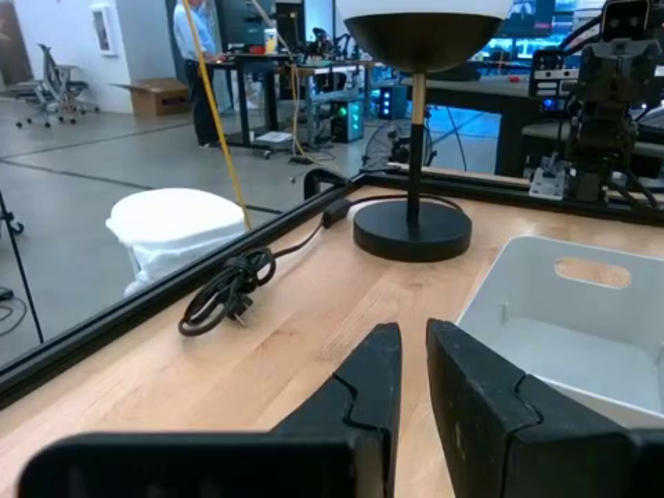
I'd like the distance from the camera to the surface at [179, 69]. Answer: 543.7cm
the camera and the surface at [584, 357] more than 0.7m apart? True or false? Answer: false
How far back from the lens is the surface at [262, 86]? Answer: 429.7cm
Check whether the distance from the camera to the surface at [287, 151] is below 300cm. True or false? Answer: false
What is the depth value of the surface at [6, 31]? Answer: 524.7cm
